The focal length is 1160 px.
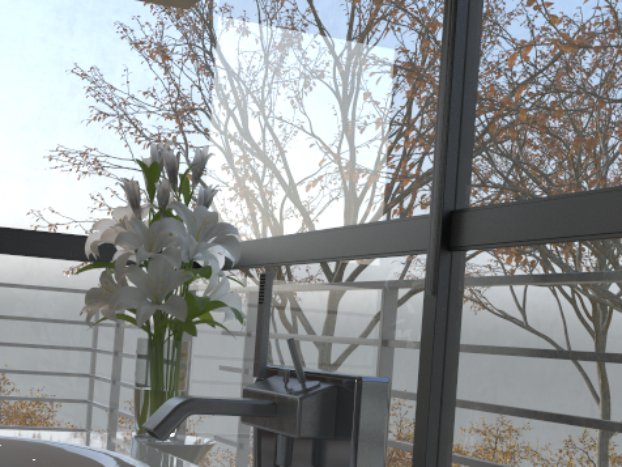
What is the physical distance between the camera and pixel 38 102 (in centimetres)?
666

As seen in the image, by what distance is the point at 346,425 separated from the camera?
1773mm

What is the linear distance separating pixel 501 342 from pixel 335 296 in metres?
18.3

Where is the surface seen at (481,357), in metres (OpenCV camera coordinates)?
(0.57, 0.41, 3.83)

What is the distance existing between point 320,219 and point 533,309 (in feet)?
5.35

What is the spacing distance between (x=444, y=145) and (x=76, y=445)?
1056 millimetres

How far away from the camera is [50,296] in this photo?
653cm

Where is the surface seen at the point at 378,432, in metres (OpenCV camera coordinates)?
(0.10, 0.31, 1.76)

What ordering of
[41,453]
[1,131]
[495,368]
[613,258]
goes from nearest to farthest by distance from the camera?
[41,453] < [495,368] < [1,131] < [613,258]

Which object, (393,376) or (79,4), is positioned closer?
(393,376)

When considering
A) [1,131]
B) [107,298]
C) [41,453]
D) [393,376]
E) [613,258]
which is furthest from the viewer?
[613,258]

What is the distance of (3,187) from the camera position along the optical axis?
649 cm

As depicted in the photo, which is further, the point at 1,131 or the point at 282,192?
the point at 1,131

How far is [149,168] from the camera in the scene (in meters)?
3.09

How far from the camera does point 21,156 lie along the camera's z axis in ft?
21.4

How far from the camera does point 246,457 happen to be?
7.50 m

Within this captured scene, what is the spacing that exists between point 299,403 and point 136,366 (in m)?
1.31

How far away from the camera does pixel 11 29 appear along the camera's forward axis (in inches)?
262

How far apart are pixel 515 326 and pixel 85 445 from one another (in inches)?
66.0

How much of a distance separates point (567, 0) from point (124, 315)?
6.09ft

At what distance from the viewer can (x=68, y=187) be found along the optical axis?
21.9 ft

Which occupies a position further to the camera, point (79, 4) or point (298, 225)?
point (79, 4)

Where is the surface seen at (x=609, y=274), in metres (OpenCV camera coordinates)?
(1.27, 0.17, 4.91)
